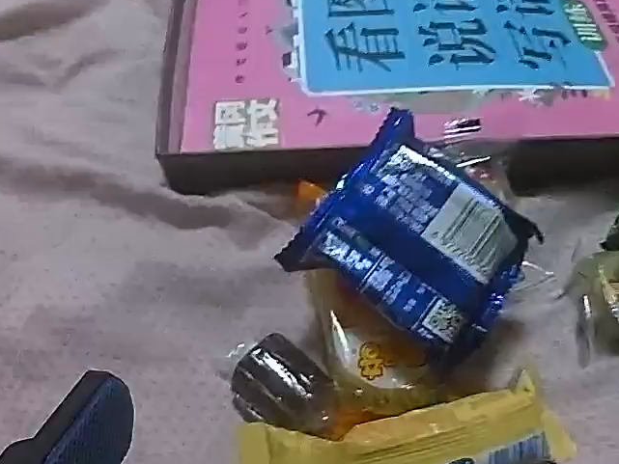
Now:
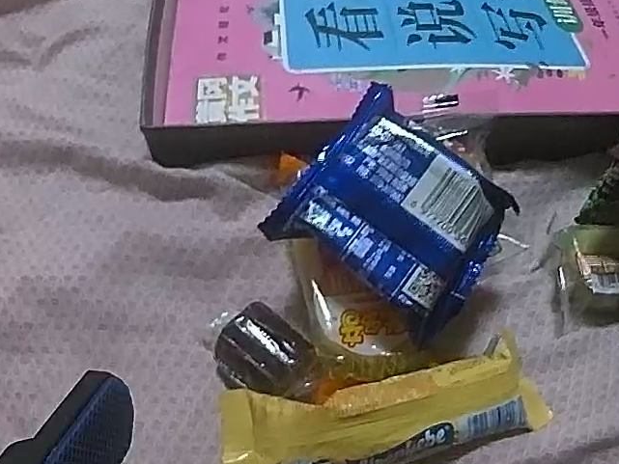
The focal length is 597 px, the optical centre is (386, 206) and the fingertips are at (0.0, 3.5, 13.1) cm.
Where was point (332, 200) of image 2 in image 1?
[350, 231]
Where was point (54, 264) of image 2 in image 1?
[68, 293]
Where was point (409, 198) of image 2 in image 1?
[430, 229]
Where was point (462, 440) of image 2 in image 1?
out of view
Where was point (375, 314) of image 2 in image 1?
[394, 347]
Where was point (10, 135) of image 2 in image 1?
[24, 160]
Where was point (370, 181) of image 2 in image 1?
[389, 212]
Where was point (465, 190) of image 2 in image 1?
[488, 220]
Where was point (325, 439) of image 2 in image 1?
out of view
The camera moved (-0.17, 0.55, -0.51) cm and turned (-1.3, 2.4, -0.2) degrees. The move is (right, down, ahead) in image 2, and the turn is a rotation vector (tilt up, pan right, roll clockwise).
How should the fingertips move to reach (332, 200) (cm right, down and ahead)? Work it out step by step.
In image 1: (350, 231)
Lens distortion: small
Corrected for the turn = (350, 231) rotated by (1.3, -2.4, 0.2) degrees = (325, 217)
Shift in y = 217 - 200 = 17 px
Pixels from centre = 217 - 206 = 11 px
Depth = (focal length * move down - pixels from centre * move ahead) / shift = (597 * 0.55 - 11 * (-0.51)) / 17 = (328.35 - (-5.61)) / 17 = 333.96 / 17 = 19.6 cm
Right of the camera = (x - centre x) * depth / focal length = (332 - 386) * 19.6 / 597 = -1.8 cm
Down from the camera = (y - centre y) * depth / focal length = (200 - 206) * 19.6 / 597 = -0.2 cm
From the fingertips = (right, down, depth) - fingertips = (-1.8, -0.2, 19.6) - (0.0, 3.5, 13.1) = (-1.8, -3.7, 6.5) cm
Between the fingers? no
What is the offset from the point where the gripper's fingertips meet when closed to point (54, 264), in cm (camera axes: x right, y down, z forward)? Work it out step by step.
In image 1: (68, 293)
Lens distortion: too large to triangulate
Estimated depth ≈ 19.9 cm
Right of the camera ≈ -12.5 cm
Down from the camera ≈ 2.2 cm
From the fingertips = (right, down, depth) - fingertips = (-12.5, 2.2, 19.9) - (0.0, 3.5, 13.1) = (-12.5, -1.3, 6.8) cm
Between the fingers? no
